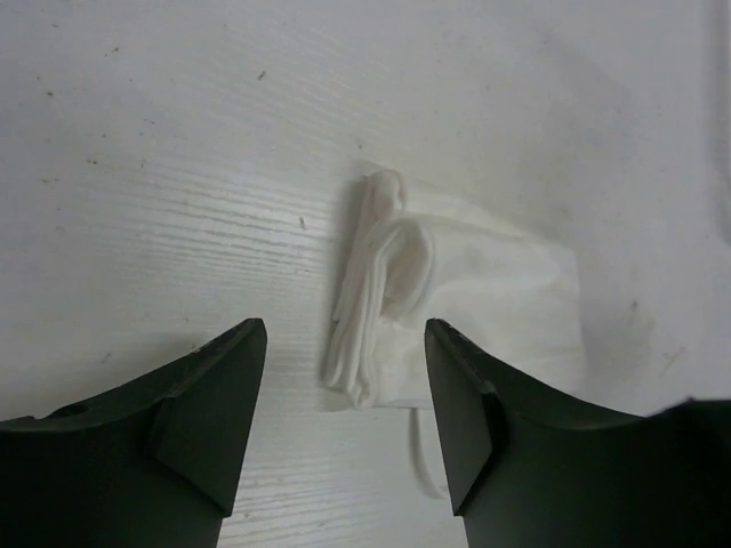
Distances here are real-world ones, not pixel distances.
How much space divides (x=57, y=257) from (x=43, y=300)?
0.049 feet

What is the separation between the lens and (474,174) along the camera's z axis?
26.1cm

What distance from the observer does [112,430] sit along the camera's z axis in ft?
0.202

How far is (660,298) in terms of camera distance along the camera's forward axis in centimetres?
38.6

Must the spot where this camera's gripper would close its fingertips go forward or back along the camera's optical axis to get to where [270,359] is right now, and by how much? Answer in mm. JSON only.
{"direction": "forward", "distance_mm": 36}

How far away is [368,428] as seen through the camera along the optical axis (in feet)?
0.695

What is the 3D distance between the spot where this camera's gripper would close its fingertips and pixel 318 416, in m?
0.066

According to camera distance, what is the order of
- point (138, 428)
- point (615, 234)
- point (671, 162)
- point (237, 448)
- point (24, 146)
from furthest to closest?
1. point (671, 162)
2. point (615, 234)
3. point (24, 146)
4. point (237, 448)
5. point (138, 428)

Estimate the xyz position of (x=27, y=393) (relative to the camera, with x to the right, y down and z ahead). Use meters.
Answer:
(-0.105, 0.036, 0.141)

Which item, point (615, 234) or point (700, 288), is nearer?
point (615, 234)

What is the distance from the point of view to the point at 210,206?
0.175m

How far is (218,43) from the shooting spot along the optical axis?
0.590 ft

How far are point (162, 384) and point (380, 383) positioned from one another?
13.5 centimetres

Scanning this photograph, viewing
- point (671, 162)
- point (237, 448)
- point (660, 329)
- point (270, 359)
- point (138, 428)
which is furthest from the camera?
point (671, 162)

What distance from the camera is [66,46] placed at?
0.151m

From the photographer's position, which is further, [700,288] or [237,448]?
[700,288]

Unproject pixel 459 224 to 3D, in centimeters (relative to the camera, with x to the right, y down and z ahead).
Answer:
(5.7, -3.1, 24.8)

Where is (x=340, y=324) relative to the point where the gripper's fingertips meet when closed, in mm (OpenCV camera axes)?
(-3, 4, 56)

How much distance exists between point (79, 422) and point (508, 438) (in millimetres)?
66

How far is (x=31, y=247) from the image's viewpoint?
14.3 centimetres

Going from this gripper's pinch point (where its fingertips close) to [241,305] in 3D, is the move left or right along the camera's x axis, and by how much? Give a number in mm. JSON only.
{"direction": "left", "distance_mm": 42}

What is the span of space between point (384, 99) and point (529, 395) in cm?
18.4

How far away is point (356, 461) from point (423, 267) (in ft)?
0.315

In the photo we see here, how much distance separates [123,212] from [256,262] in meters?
0.052

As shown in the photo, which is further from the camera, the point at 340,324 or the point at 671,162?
the point at 671,162

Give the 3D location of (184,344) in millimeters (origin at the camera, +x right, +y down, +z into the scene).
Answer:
(-65, 24, 167)

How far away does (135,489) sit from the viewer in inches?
2.64
